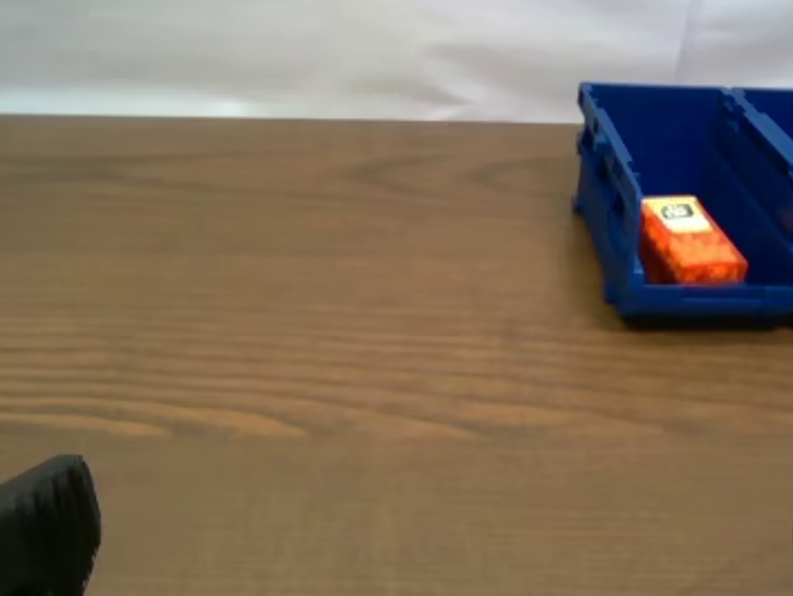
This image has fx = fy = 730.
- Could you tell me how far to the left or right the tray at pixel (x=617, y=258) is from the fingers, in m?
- Right 0.079 metres.
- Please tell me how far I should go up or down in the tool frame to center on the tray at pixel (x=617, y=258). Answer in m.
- Down 0.105 metres.
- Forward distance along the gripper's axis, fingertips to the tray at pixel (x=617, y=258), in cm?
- 27.1 centimetres.
